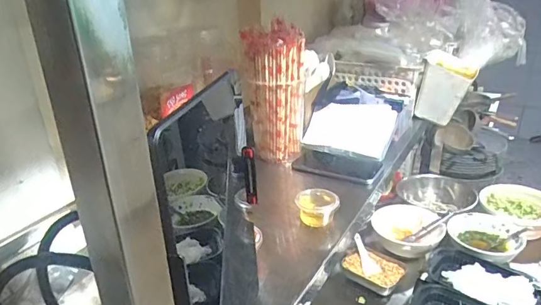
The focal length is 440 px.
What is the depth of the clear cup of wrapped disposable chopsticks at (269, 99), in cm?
78.2
